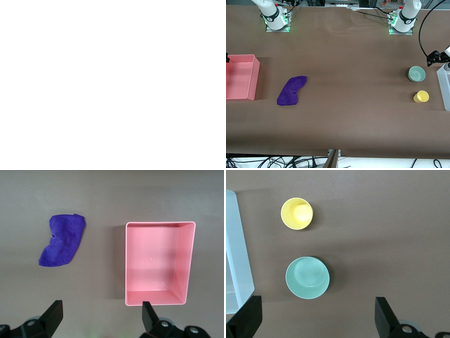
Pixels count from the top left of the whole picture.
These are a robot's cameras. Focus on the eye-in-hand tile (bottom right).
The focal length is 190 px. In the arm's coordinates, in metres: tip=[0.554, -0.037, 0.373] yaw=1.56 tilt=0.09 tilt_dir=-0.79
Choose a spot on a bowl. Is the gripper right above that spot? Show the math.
Bowl: pixel (307, 277)
Going straight down, the gripper lands at: (336, 229)
Offset right in the picture ≈ -0.087 m
Offset up in the picture ≈ -0.145 m
Picture right, in the arm's axes = (cos(yaw), sin(yaw)) = (cos(1.56), sin(1.56)) = (0.011, 1.000)
Picture up, in the arm's axes = (-sin(yaw), cos(yaw)) = (-1.000, 0.011)
Move = offset right * picture right + offset up * picture up = -0.087 * (0.011, 1.000) + (-0.145) * (-1.000, 0.011) = (0.144, -0.089) m
Target = tip + move = (0.554, -0.037) + (0.144, -0.089) = (0.698, -0.126) m
Distance to move = sqrt(0.144^2 + (-0.089)^2) = 0.169 m
Lined up (within 0.02 m)? 0.169 >= 0.02, so no
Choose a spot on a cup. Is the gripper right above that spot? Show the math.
Cup: pixel (297, 212)
Going straight down, the gripper lands at: (336, 229)
Offset right in the picture ≈ -0.108 m
Offset up in the picture ≈ 0.048 m
Picture right, in the arm's axes = (cos(yaw), sin(yaw)) = (cos(1.56), sin(1.56)) = (0.011, 1.000)
Picture up, in the arm's axes = (-sin(yaw), cos(yaw)) = (-1.000, 0.011)
Move = offset right * picture right + offset up * picture up = -0.108 * (0.011, 1.000) + 0.048 * (-1.000, 0.011) = (-0.049, -0.107) m
Target = tip + move = (0.554, -0.037) + (-0.049, -0.107) = (0.505, -0.144) m
Distance to move = sqrt((-0.049)^2 + (-0.107)^2) = 0.118 m
Lined up (within 0.02 m)? 0.118 >= 0.02, so no
